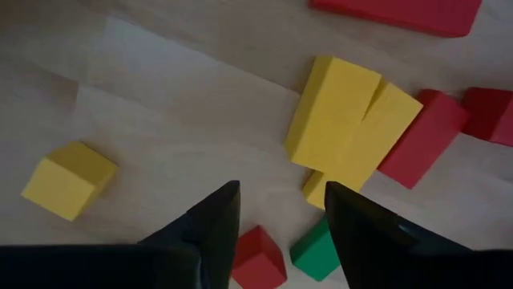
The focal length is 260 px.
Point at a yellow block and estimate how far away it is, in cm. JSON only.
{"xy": [74, 172], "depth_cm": 14.1}
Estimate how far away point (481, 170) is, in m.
0.186
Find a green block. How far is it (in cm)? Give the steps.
Location: (314, 256)
Edge pixels: (304, 236), (336, 268)
Size in the image = √((336 - 304)² + (268 - 236)²) = 45 px
Actual size ≈ 3.1 cm
Distance = focal length · actual size / size in the image = 260 · 3.1 / 45 = 17.9 cm
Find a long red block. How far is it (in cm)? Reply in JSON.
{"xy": [438, 17], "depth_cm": 14.1}
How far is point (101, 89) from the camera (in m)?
0.156
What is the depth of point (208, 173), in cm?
17.6
